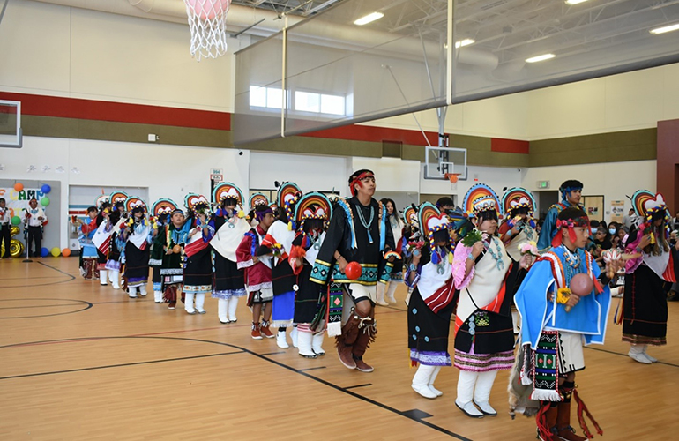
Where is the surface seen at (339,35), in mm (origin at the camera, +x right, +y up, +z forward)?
(-9, 3613, 12523)

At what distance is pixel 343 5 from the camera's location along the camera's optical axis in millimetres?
12164

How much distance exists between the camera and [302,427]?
4.19 m

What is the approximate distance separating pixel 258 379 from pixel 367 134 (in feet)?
56.2

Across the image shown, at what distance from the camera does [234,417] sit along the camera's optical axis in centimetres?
439

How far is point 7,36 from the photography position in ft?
55.3

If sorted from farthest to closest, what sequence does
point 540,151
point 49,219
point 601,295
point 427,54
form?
point 540,151
point 49,219
point 427,54
point 601,295

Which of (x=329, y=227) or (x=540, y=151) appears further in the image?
(x=540, y=151)

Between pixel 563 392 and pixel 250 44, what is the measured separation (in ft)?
56.7

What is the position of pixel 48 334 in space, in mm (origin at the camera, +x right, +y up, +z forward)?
(-3359, -1320, 7402)

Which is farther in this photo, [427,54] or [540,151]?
[540,151]

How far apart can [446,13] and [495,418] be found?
681 centimetres

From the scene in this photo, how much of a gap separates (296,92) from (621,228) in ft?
23.6

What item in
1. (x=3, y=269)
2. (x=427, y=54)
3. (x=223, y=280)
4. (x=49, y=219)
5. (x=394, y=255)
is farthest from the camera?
(x=49, y=219)

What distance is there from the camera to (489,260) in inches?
170

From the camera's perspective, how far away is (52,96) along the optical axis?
17.5 meters

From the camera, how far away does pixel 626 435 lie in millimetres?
4055

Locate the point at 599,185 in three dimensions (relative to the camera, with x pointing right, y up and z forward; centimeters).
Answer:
(883, 118, 2178)

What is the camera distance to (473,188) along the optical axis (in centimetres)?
511

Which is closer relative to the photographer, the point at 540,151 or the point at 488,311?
the point at 488,311

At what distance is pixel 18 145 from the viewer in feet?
48.9

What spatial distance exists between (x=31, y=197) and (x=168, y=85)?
5010mm

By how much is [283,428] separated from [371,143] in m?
18.3
